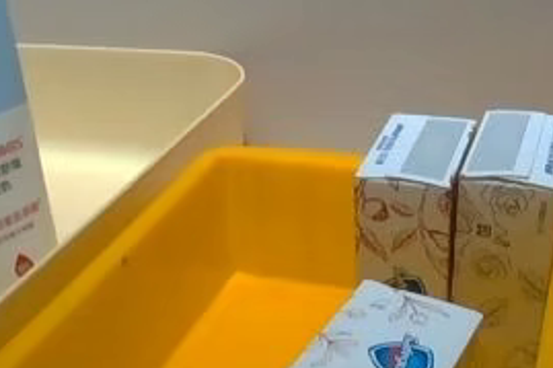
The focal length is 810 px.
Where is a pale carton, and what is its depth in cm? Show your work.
Location: (414, 161)
Edges: (355, 194), (453, 209)
Size in pixels = √((453 − 355)² + (209 − 194)²) = 99 px
Actual size ≈ 3.5 cm
Depth = focal length × actual size / size in pixels = 810 × 3.5 / 99 = 28.6 cm
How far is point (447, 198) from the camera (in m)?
0.282
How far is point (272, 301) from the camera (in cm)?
40.4
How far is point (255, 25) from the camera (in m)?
0.485
